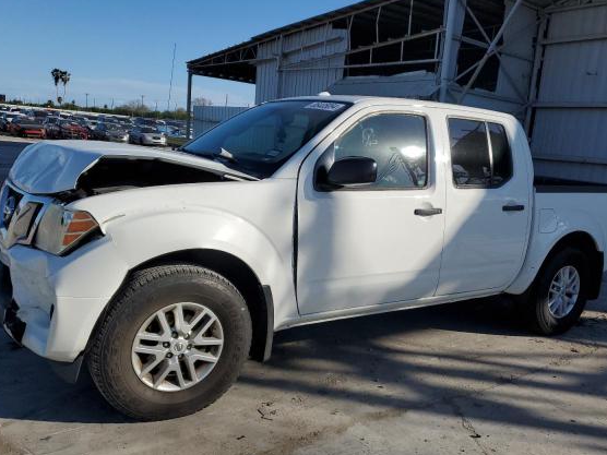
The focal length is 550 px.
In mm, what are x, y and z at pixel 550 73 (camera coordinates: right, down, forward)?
(7337, -4567, 15923)

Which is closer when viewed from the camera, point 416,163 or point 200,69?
point 416,163

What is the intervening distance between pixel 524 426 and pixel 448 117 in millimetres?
2122

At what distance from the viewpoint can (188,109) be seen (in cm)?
2926

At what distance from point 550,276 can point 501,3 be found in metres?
13.3

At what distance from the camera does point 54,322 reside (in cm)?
261

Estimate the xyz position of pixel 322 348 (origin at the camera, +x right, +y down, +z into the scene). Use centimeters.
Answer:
(15, 93, 419)

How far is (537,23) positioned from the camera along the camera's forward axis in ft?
52.5

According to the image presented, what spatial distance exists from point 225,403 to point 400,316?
2.27 meters

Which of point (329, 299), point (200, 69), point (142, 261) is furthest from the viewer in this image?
point (200, 69)

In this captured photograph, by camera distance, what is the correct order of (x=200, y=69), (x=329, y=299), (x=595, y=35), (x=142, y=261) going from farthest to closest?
(x=200, y=69) → (x=595, y=35) → (x=329, y=299) → (x=142, y=261)

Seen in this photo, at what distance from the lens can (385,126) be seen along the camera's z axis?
12.0 feet

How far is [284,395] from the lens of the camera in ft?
11.2

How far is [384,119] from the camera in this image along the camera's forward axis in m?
3.66

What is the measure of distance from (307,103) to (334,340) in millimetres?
1871

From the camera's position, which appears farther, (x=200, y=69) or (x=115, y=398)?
(x=200, y=69)

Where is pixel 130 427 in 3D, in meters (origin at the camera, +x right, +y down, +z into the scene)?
(-0.91, 1.06, 2.94)

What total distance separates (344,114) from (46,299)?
6.67 ft

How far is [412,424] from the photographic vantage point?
3162mm

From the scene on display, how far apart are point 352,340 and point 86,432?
2.15 metres

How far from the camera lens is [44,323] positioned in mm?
2687

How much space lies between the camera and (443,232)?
150 inches

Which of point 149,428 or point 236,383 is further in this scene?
point 236,383
